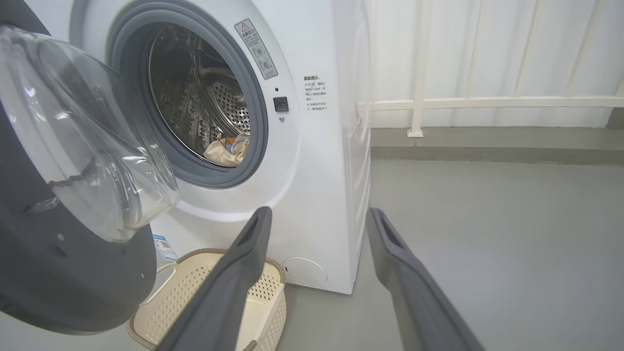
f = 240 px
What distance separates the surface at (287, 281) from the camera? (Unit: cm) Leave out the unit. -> 56.5
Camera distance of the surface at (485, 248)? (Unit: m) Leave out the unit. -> 0.597
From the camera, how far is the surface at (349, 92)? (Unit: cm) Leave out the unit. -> 37.0
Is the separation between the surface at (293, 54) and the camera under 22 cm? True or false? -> False.
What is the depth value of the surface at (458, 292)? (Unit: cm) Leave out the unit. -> 51.0
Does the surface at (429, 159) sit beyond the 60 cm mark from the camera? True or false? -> True.
